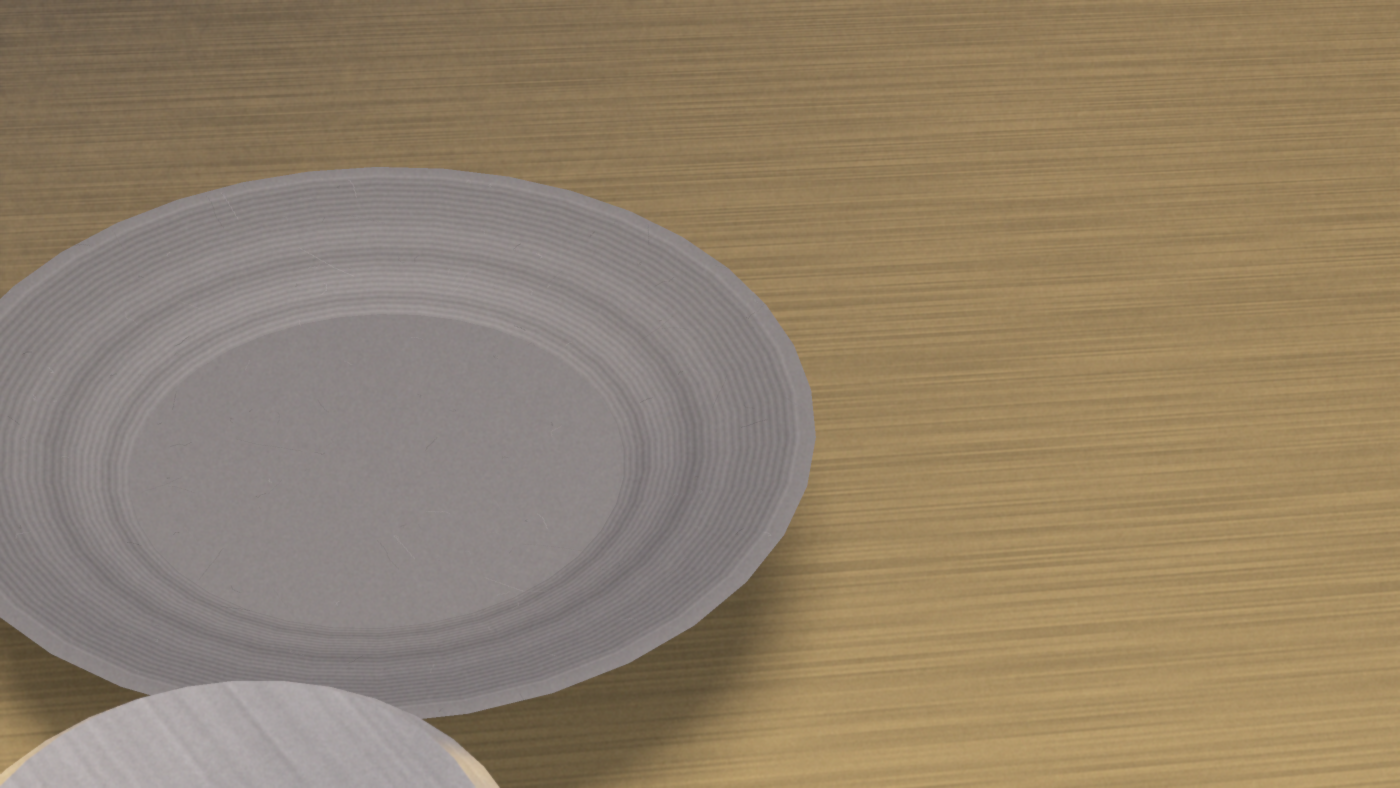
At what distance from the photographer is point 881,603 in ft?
1.523

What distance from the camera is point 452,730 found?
43.2cm

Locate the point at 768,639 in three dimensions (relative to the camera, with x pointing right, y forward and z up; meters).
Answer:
(0.013, 0.455, -0.048)

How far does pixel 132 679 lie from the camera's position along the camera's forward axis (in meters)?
0.413

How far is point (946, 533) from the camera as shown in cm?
48.2

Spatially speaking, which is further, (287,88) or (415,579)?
(287,88)

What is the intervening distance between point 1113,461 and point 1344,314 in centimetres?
8.6

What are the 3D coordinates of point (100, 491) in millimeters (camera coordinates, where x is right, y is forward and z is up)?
(-122, 470, -20)

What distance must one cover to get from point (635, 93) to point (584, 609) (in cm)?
21.2

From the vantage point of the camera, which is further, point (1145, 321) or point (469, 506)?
point (1145, 321)

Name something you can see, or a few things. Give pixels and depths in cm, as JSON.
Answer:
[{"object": "plate", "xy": [387, 439], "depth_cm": 49.1}]

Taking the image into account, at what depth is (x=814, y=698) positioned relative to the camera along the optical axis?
0.442 metres

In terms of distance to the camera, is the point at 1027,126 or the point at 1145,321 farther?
the point at 1027,126

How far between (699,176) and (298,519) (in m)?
0.162

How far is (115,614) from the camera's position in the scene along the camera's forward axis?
17.05 inches

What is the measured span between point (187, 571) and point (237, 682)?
0.631 feet

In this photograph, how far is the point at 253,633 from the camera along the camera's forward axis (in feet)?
1.437

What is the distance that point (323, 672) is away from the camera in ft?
1.391
